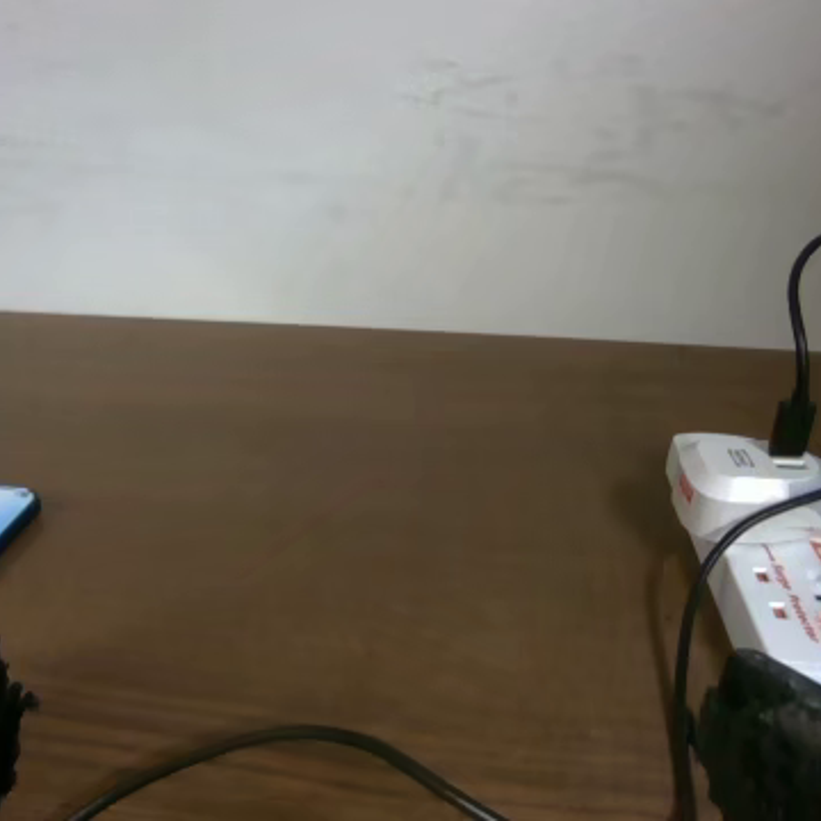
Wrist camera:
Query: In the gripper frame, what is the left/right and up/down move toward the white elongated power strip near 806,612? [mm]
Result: right by 182 millimetres / down by 133 millimetres
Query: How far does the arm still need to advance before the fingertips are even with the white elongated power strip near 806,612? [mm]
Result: 172 millimetres
